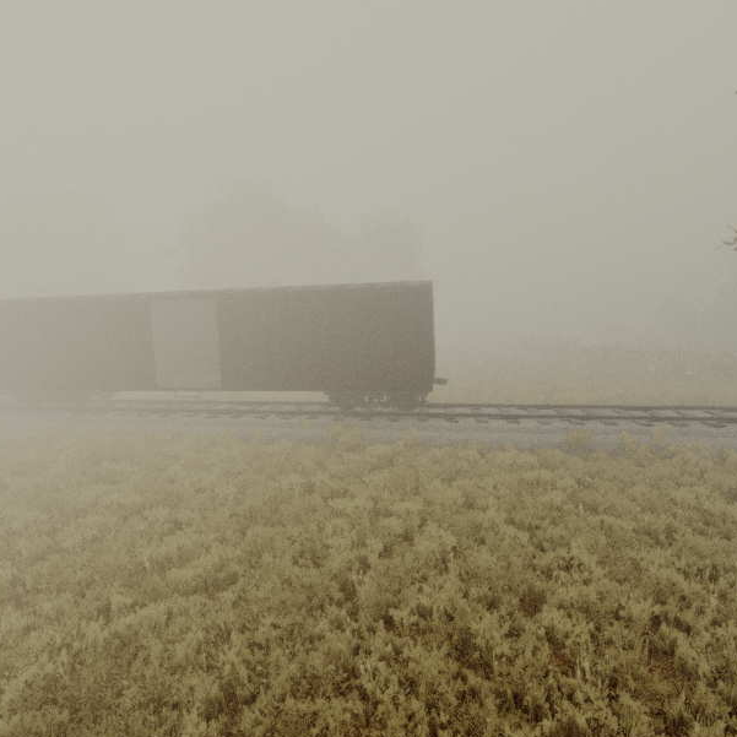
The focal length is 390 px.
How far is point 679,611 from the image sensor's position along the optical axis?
5626 mm

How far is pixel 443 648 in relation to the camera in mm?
4717

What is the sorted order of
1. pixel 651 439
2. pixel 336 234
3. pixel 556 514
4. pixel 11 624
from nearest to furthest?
1. pixel 11 624
2. pixel 556 514
3. pixel 651 439
4. pixel 336 234

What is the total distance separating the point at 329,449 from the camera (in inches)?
490

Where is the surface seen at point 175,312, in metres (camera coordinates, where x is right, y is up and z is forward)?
(-9.14, 2.69, 18.33)

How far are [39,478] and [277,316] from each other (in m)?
8.13

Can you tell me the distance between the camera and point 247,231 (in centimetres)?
3451

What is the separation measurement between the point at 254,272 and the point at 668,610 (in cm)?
3368

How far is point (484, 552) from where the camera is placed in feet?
22.1

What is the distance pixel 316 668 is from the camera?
4.68 meters

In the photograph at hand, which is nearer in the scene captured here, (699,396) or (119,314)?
(119,314)

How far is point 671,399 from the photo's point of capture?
17272 millimetres

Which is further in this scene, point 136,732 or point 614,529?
point 614,529

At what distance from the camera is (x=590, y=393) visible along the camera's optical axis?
18379mm

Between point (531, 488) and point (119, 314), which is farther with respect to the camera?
point (119, 314)

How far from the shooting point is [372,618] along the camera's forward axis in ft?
18.6

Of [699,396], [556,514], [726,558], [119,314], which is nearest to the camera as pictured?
[726,558]

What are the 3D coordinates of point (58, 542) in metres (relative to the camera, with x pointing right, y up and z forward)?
(-6.15, -3.43, 7.71)

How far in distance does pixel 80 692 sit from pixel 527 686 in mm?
4903

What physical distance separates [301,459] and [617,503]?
25.9ft

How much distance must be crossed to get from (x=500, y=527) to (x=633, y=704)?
343 centimetres
